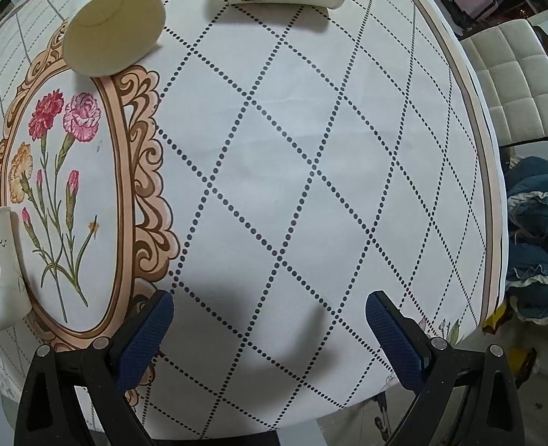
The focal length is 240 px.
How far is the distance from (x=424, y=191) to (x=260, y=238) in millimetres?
142

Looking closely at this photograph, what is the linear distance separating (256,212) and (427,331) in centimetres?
20.4

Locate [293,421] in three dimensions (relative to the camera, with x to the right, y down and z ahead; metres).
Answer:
(0.019, 0.185, 0.164)

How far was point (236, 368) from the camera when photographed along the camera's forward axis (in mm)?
152

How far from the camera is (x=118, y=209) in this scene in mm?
133

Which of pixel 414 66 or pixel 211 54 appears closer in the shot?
pixel 211 54

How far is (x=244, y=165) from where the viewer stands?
0.15 metres

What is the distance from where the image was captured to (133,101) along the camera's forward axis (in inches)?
5.10

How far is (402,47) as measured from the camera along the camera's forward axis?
162 millimetres

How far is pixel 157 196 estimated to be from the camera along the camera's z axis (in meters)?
0.14

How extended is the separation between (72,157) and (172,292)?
12.7 centimetres

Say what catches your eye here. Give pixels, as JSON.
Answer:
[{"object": "white padded chair", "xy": [520, 83]}]

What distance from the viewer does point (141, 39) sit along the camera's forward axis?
0.11m

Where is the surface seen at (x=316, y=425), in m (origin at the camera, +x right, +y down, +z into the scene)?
(0.044, 0.202, 0.170)

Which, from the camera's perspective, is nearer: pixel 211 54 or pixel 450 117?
pixel 211 54

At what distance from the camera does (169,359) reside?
5.66 inches

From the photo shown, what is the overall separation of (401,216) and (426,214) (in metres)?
0.03
